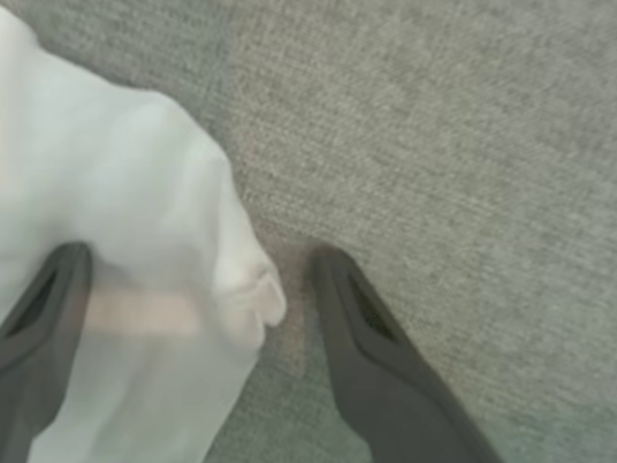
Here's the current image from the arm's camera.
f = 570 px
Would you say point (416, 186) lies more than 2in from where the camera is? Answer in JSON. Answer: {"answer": true}
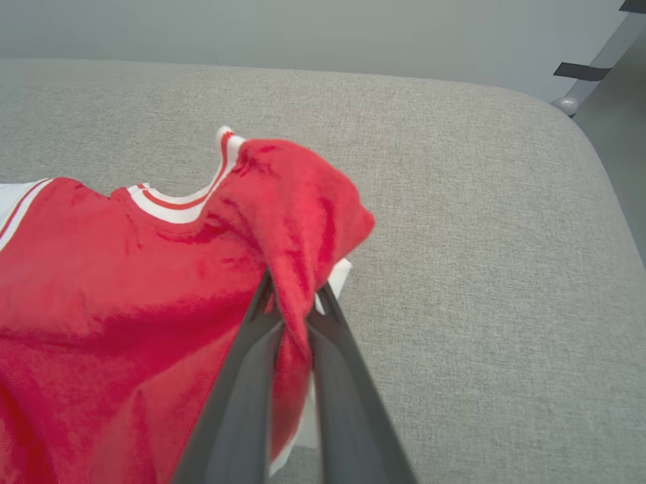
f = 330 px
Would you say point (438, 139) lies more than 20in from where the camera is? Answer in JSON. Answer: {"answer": false}
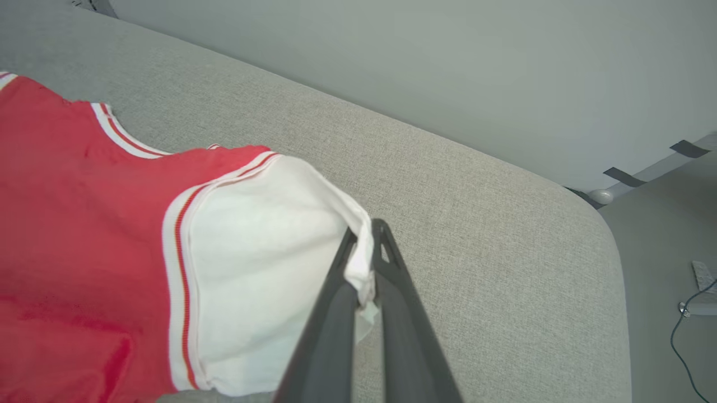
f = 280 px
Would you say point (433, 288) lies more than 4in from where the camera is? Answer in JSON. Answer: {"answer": true}
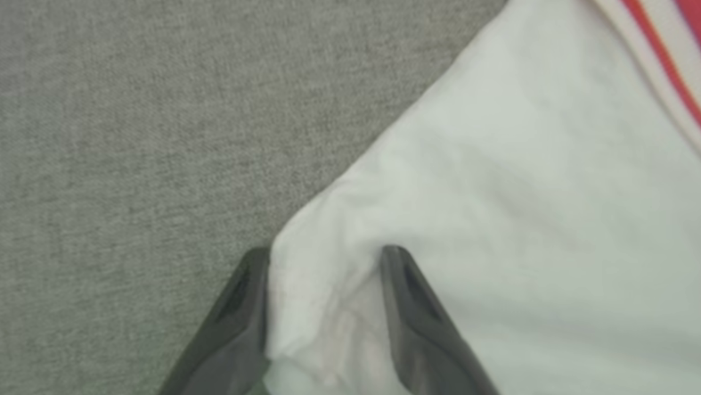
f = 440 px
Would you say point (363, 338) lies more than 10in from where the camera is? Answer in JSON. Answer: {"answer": false}
